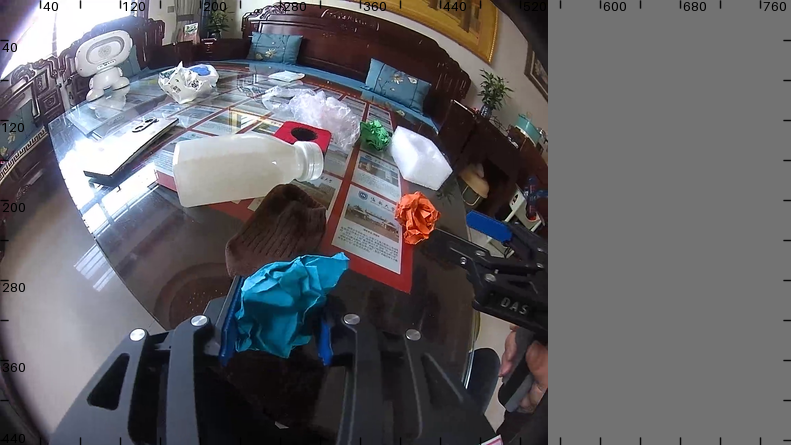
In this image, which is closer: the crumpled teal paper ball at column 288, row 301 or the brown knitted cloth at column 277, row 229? the crumpled teal paper ball
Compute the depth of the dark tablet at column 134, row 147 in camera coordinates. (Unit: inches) 8.8 in
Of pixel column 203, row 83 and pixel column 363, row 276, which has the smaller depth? pixel column 363, row 276
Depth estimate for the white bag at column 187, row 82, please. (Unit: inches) 13.9 in
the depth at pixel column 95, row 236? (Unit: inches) 5.9 in
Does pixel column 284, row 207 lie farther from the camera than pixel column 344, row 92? no
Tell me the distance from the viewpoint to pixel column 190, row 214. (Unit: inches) 7.1 in
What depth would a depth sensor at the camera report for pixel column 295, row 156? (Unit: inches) 7.0 in
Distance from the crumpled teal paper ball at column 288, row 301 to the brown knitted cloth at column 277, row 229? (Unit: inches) 3.2 in
